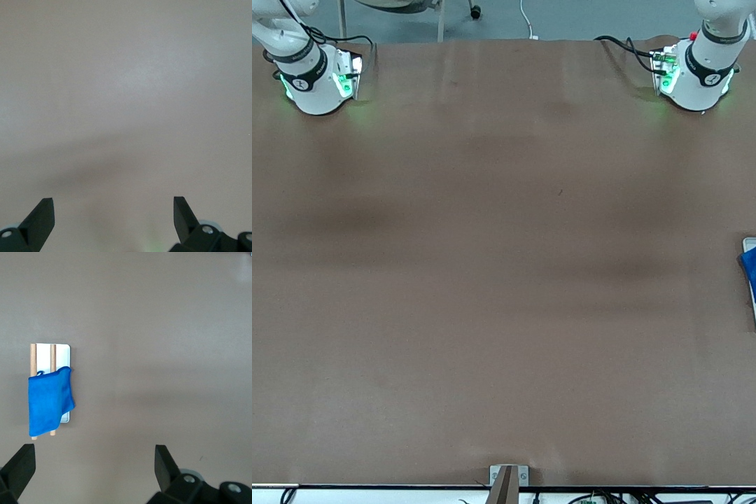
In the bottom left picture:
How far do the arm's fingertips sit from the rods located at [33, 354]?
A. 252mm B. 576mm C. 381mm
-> C
